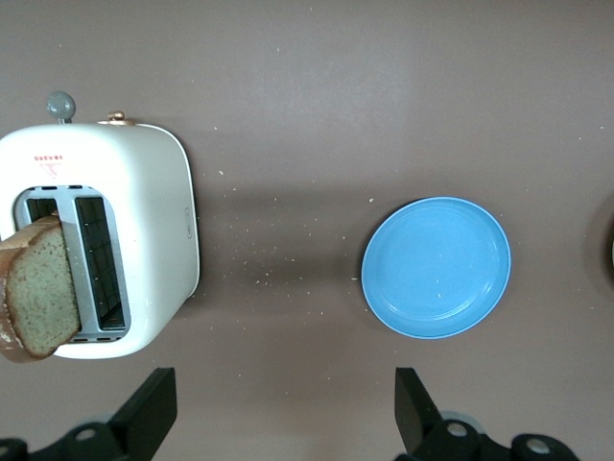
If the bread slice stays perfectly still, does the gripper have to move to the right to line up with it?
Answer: no
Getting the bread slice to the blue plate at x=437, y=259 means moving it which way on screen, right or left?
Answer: right
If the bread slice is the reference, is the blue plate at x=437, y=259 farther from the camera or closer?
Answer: farther
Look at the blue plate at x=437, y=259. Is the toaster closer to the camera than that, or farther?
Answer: closer
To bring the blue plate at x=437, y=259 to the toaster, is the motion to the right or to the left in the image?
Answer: left
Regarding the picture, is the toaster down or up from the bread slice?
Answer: up
